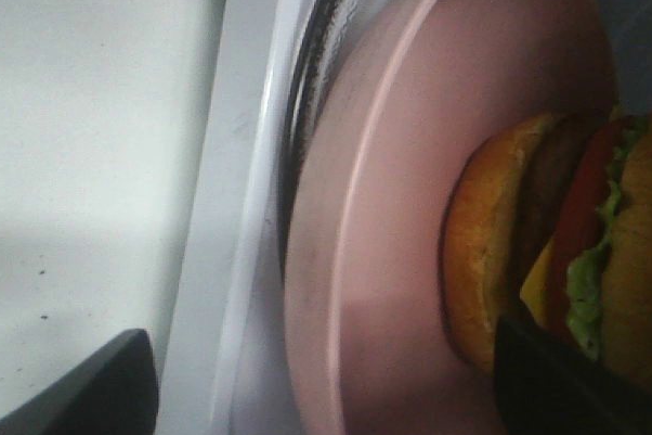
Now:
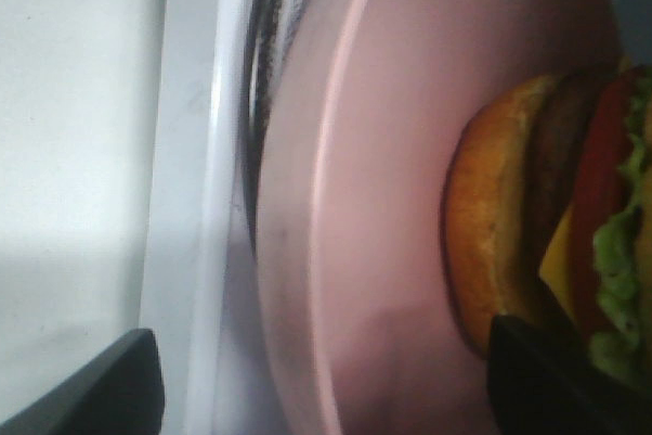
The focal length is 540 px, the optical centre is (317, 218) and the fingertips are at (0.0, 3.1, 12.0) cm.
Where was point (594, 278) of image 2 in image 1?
[565, 302]
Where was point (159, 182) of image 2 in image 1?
[201, 198]
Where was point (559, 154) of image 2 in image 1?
[548, 191]
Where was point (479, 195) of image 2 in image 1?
[475, 222]
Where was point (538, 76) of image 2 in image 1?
[539, 115]
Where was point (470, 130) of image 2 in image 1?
[473, 161]
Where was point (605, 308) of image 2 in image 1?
[572, 328]
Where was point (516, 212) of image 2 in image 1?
[506, 239]
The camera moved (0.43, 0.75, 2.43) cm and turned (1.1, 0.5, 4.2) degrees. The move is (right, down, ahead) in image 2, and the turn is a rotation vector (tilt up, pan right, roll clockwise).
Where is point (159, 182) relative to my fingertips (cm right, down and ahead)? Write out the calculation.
Match in image 1: (201, 198)
Lens distortion: small
Corrected for the turn = (201, 198) rotated by (-1.1, -0.5, -4.2) degrees = (195, 217)
Shift in x = 195 - 159 = 36 px
Pixels from centre = 195 - 317 = -122 px
Depth = (focal length * move right - pixels from centre * move ahead) / shift = (540 * 0.43 - (-122) * 2.43) / 36 = (232.2 - (-296.46)) / 36 = 528.66 / 36 = 14.7 cm
Right of the camera = (x - centre x) * depth / focal length = (159 - 317) * 14.7 / 540 = -4.3 cm
Down from the camera = (y - centre y) * depth / focal length = (182 - 218) * 14.7 / 540 = -1.0 cm
From the fingertips = (right, down, depth) - fingertips = (-4.3, -1.0, 14.7) - (0.0, 3.1, 12.0) = (-4.3, -4.1, 2.7) cm
Would closing now pinch that exact spot? no
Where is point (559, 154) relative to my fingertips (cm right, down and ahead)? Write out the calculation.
Match in image 1: (548, 191)
Lens distortion: small
Corrected for the turn = (548, 191) rotated by (-1.1, -0.5, -4.2) degrees = (540, 185)
Shift in y = 185 - 154 = 31 px
Pixels from centre = 185 - 218 = -33 px
Depth = (focal length * move down - pixels from centre * move ahead) / shift = (540 * 0.75 - (-33) * 2.43) / 31 = (405 - (-80.19)) / 31 = 485.19 / 31 = 15.7 cm
Right of the camera = (x - centre x) * depth / focal length = (559 - 317) * 15.7 / 540 = 7.0 cm
Down from the camera = (y - centre y) * depth / focal length = (154 - 218) * 15.7 / 540 = -1.9 cm
From the fingertips = (right, down, depth) - fingertips = (7.0, -1.9, 15.7) - (0.0, 3.1, 12.0) = (7.0, -5.0, 3.7) cm
Would closing now pinch that exact spot? no
